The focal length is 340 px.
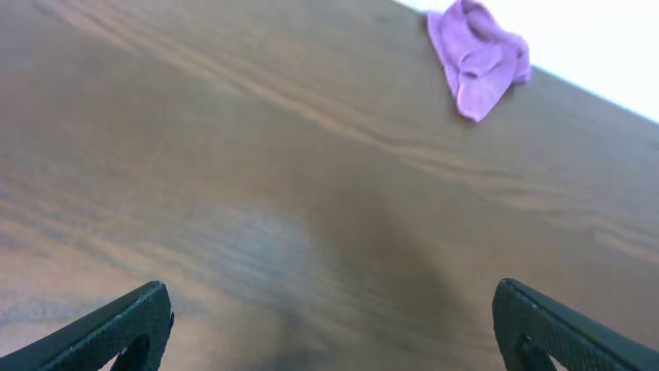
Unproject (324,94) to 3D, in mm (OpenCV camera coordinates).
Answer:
(-1, -90, 334)

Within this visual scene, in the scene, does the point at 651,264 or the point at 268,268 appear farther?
the point at 651,264

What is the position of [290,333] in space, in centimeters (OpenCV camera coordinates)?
(-2.1, 8.8, 19.7)

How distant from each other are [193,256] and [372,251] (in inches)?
4.86

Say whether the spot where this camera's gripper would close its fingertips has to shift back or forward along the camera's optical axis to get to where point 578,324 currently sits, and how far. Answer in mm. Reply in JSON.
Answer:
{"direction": "back", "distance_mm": 28}

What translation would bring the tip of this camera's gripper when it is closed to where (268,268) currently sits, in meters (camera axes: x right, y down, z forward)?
(-0.037, 0.020, 0.121)

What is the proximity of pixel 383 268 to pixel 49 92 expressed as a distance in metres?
0.272

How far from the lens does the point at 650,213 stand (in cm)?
40.3

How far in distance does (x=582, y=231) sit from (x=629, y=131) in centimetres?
31.7

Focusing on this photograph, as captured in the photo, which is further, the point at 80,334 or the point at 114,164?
the point at 114,164

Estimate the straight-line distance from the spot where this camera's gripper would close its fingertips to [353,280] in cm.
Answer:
14.0

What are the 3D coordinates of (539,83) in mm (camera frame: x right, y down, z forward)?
(334, -157, 520)

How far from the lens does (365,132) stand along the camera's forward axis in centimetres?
32.1

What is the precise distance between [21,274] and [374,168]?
0.802ft

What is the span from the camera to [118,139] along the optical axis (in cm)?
23.4

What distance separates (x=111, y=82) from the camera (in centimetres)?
26.0

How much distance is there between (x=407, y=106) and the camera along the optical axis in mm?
368

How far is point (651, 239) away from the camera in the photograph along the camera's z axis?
1.225 ft

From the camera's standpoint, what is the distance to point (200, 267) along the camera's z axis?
7.97 inches

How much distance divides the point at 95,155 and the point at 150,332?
0.184 m

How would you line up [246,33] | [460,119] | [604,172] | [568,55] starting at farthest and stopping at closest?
[568,55] > [604,172] > [460,119] > [246,33]

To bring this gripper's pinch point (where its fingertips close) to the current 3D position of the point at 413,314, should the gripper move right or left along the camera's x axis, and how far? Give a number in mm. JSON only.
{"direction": "right", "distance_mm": 60}

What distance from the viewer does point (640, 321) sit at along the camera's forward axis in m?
0.294

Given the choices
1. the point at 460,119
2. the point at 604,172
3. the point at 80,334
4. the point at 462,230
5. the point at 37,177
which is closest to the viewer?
the point at 80,334

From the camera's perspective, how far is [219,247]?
0.699ft

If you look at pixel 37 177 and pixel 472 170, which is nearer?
pixel 37 177

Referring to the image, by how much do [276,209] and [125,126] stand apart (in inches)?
4.96
